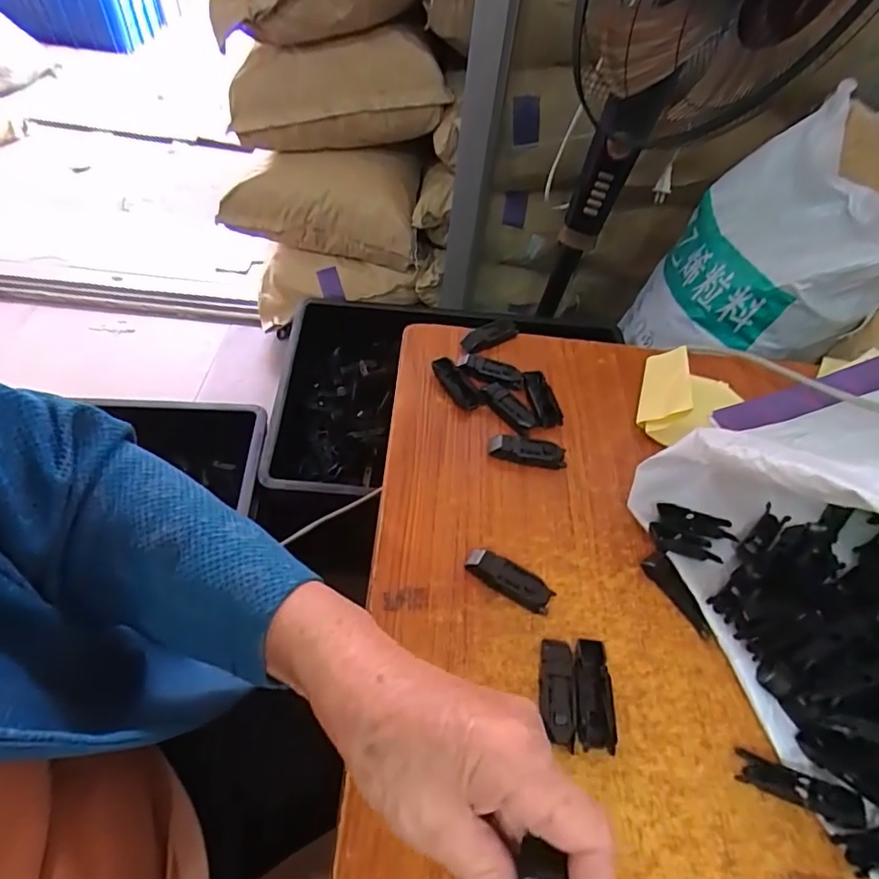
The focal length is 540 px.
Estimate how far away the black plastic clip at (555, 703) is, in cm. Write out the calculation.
Opposite edges: (555, 639), (558, 745)
Real span: about 7.0 cm
Span in the image = sqrt((558 - 555)^2 + (745 - 639)^2) = 106 px
Distance = focal length * real span / span in the image = 540 * 7.0 / 106 = 35.7 cm
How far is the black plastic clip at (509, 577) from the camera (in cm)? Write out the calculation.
Opposite edges: (468, 555), (549, 602)
Real span: about 7.0 cm
Span in the image = sqrt((549 - 468)^2 + (602 - 555)^2) = 94 px
Distance = focal length * real span / span in the image = 540 * 7.0 / 94 = 40.2 cm
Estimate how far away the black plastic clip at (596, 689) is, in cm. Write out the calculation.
Opposite edges: (593, 639), (598, 749)
Real span: about 7.3 cm
Span in the image = sqrt((598 - 593)^2 + (749 - 639)^2) = 110 px
Distance = focal length * real span / span in the image = 540 * 7.3 / 110 = 35.8 cm
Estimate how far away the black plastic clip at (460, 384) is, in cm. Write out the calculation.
Opposite edges: (436, 359), (475, 409)
Real span: about 6.2 cm
Span in the image = sqrt((475 - 436)^2 + (409 - 359)^2) = 63 px
Distance = focal length * real span / span in the image = 540 * 6.2 / 63 = 53.1 cm
